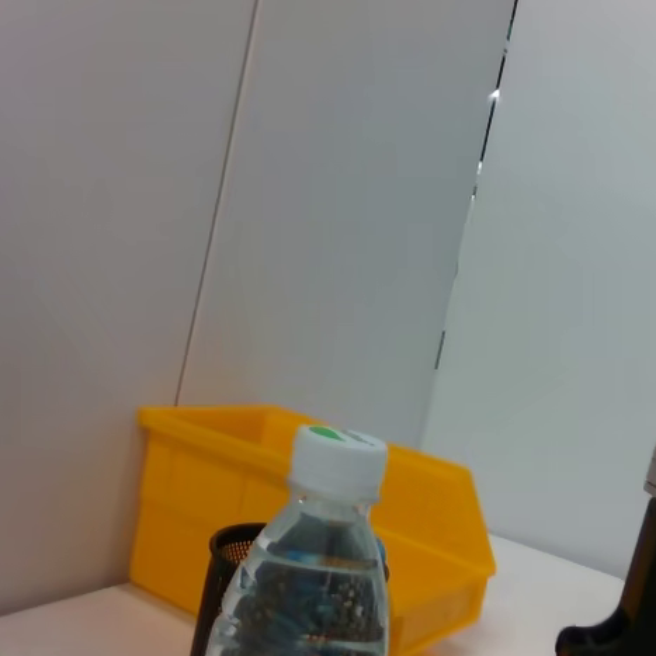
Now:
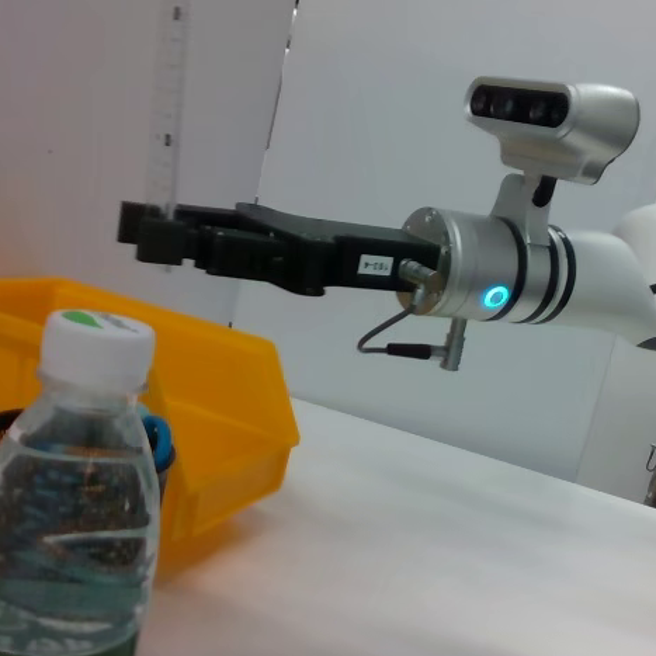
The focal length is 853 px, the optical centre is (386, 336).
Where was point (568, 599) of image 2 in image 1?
out of view
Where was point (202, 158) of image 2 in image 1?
[397, 294]
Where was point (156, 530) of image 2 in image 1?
[385, 646]
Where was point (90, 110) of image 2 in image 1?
[303, 253]
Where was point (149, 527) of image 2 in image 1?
[380, 642]
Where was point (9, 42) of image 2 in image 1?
[240, 197]
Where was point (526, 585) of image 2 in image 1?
out of view
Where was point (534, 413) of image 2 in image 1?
out of view
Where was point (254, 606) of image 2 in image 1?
out of view
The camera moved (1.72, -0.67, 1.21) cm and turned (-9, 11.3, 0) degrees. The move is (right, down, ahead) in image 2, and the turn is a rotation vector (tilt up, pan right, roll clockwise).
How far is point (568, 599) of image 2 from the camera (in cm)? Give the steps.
Match in image 1: out of view, so can't triangulate
Depth: about 57.7 cm
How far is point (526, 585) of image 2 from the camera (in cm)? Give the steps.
Match in image 1: out of view, so can't triangulate
Depth: about 58.5 cm
